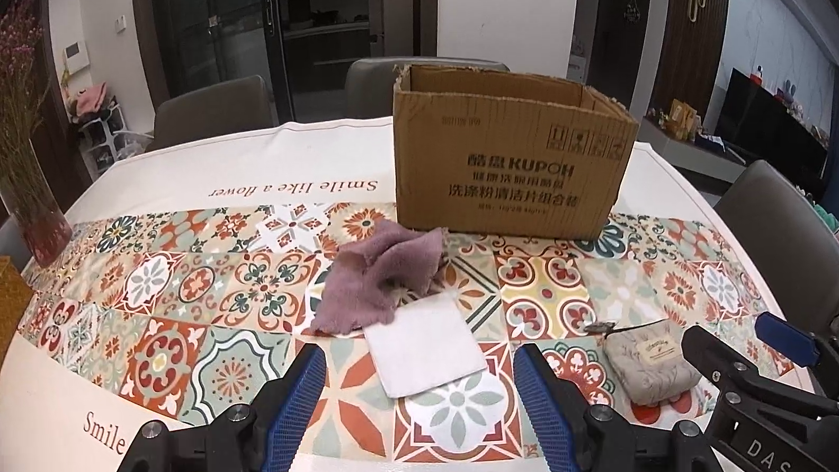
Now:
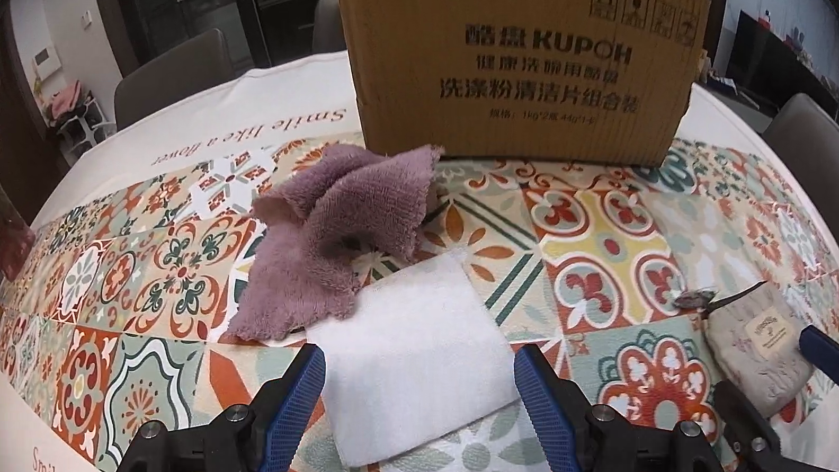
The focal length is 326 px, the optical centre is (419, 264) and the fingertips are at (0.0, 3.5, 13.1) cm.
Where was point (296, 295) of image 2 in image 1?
[357, 309]
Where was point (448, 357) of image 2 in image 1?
[444, 347]
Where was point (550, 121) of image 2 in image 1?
[516, 212]
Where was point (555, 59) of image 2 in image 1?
[522, 175]
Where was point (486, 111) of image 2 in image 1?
[476, 205]
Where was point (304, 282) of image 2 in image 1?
[361, 302]
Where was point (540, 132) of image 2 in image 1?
[509, 218]
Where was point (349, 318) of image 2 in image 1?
[390, 323]
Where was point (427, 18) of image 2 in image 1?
[446, 148]
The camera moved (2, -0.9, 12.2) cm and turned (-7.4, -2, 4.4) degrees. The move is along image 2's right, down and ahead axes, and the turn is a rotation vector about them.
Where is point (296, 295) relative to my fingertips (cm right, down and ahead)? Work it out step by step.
In image 1: (357, 309)
Lens distortion: too large to triangulate
Estimated depth ≈ 15.3 cm
Right of the camera ≈ -6.1 cm
Down from the camera ≈ 1.5 cm
Offset = (right, down, depth) - fingertips = (-6.1, 1.5, 15.3) - (0.0, 3.5, 13.1) = (-6.1, -2.0, 2.2) cm
Would the fingertips close on that exact spot? no
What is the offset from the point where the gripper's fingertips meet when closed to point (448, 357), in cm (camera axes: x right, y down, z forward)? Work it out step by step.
In image 1: (444, 347)
Lens distortion: small
Corrected for the turn = (444, 347) rotated by (7.4, 2, -4.4) degrees = (459, 301)
Shift in y = 301 - 357 = -56 px
Pixels from centre = 301 - 264 = 37 px
Depth = (focal length * move down - pixels from centre * move ahead) / shift = (326 * (-0.9) - 37 * 12.2) / (-56) = (-293.4 - 451.4) / (-56) = -744.8 / (-56) = 13.3 cm
Right of the camera = (x - centre x) * depth / focal length = (448 - 419) * 13.3 / 326 = 1.2 cm
Down from the camera = (y - centre y) * depth / focal length = (357 - 264) * 13.3 / 326 = 3.8 cm
Offset = (right, down, depth) - fingertips = (1.2, 3.8, 13.3) - (0.0, 3.5, 13.1) = (1.2, 0.3, 0.2) cm
Would the fingertips close on that exact spot? yes
